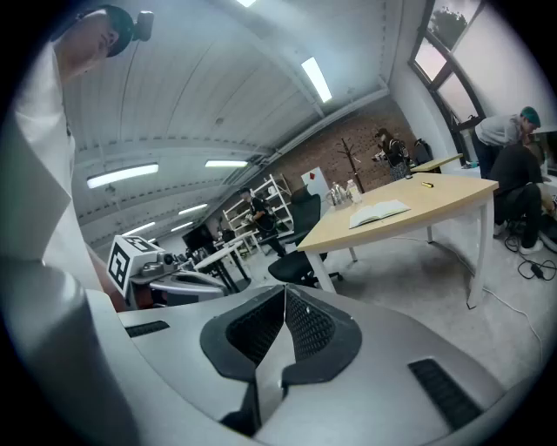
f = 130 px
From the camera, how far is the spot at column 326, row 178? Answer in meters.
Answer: Roughly 3.549 meters.
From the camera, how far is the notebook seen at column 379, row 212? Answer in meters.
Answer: Roughly 0.528 meters.
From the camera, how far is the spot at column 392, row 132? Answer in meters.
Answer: Roughly 2.381 meters.
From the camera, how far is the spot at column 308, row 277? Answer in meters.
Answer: Roughly 1.320 meters.
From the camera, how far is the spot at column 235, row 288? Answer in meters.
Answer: Roughly 2.122 meters.
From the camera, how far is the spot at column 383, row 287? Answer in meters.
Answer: Roughly 0.914 meters.
